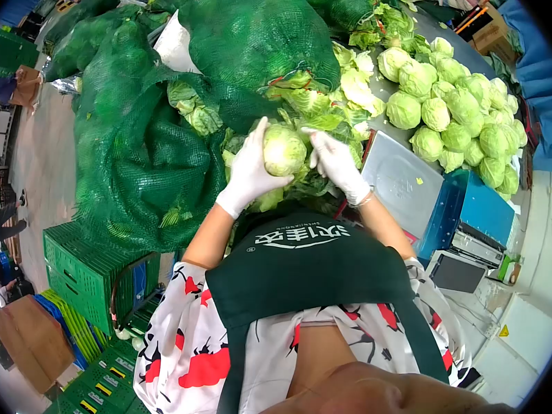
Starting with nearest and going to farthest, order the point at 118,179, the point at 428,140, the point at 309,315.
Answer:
the point at 309,315
the point at 118,179
the point at 428,140

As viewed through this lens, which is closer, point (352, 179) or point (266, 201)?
point (352, 179)

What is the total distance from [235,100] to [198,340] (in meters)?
0.46

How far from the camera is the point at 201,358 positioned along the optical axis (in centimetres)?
16.8

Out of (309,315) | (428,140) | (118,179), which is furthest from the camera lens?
(428,140)

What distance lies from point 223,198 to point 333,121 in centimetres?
28.0

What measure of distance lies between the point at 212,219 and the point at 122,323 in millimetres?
936

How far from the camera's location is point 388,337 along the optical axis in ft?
0.52

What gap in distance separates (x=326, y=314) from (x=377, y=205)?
0.814ft

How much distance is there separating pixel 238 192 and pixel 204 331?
0.800ft

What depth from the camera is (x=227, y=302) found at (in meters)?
0.22

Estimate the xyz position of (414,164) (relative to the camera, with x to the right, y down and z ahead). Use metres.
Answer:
(0.412, -0.123, 0.526)

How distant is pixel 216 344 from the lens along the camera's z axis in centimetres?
18.6

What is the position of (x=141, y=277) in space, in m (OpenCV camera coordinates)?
(-0.758, 0.407, 0.981)

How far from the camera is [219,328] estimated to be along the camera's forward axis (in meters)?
0.20

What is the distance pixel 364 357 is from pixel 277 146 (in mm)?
349

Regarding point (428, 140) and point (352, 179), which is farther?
point (428, 140)

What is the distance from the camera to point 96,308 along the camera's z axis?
64.9 centimetres

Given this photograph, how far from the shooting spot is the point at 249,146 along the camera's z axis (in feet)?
1.25

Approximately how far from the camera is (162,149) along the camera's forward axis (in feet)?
1.53

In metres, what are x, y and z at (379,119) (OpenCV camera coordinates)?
(0.358, -0.295, 0.621)

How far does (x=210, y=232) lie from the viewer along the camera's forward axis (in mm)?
368
